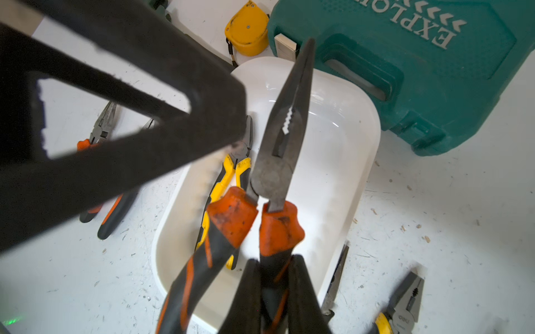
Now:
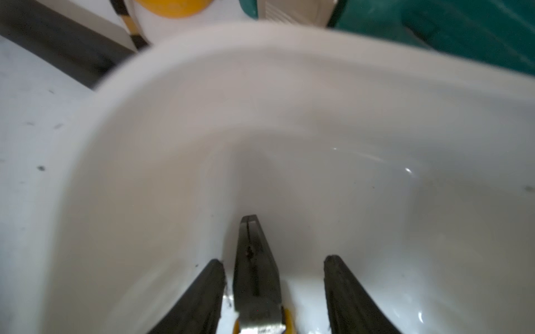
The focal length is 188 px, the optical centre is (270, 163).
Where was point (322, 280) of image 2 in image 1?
[289, 165]
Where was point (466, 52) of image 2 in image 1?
[360, 72]
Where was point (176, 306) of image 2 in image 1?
on the gripper
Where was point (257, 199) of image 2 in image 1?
[267, 126]
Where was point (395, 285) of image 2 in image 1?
[325, 176]
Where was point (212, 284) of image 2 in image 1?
on the gripper
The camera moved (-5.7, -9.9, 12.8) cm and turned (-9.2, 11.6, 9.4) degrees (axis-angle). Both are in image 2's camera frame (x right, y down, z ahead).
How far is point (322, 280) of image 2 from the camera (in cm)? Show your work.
Same point in image 1: (289, 165)
Lens distortion: small, but non-square pixels can throw off triangulation
Depth ~ 10.9 cm
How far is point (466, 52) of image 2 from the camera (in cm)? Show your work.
Same point in image 1: (360, 72)
Lens distortion: small, but non-square pixels can throw off triangulation
Depth ~ 9.4 cm
